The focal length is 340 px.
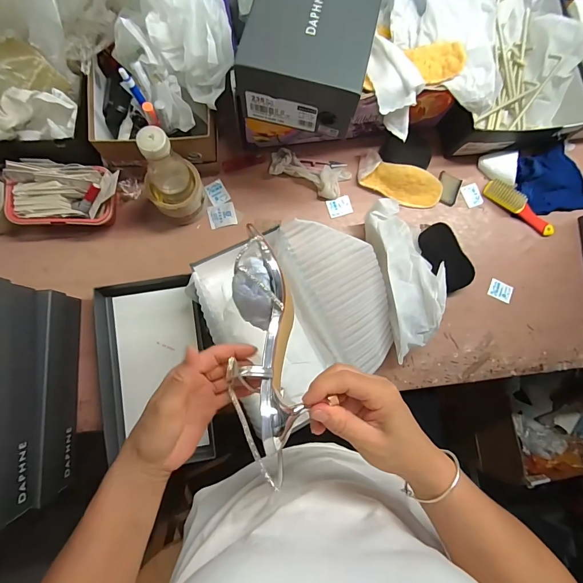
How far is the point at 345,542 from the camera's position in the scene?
0.274 meters

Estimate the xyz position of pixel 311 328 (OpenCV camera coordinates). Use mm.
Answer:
(36, 67, 616)

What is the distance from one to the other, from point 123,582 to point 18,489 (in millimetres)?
234

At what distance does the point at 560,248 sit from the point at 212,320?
69.2cm

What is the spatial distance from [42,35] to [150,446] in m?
0.583

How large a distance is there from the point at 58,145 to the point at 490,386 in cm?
112.9

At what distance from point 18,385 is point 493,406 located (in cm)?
107.8

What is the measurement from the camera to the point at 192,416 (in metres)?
0.337

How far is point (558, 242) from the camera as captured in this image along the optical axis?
68.8 cm

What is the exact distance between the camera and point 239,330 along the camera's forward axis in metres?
0.487

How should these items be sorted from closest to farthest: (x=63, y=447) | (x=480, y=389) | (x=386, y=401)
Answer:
1. (x=386, y=401)
2. (x=63, y=447)
3. (x=480, y=389)

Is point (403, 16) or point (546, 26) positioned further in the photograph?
point (546, 26)

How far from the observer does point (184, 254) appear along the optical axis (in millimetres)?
642

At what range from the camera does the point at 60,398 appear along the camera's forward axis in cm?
51.8

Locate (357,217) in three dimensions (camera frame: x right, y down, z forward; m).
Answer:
(0.128, -0.143, 0.667)

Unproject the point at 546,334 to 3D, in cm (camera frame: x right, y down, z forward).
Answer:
(48.2, 8.1, 65.1)

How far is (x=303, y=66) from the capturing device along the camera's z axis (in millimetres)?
430

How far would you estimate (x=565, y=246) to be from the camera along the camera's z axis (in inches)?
27.30

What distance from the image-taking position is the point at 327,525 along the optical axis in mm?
297

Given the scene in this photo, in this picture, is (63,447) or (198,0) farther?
(63,447)

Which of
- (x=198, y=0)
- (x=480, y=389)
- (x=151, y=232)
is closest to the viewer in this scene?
(x=198, y=0)

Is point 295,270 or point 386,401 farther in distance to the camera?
point 295,270

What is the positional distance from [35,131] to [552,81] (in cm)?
90.9
